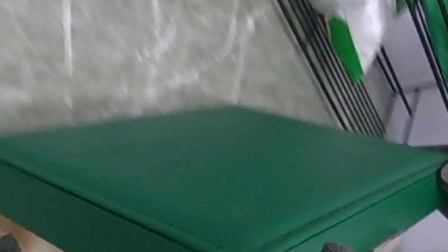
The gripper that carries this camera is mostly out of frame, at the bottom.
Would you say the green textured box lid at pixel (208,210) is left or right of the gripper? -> The answer is right.
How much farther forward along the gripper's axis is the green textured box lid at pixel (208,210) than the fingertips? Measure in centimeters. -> Close to 3.4 centimeters.
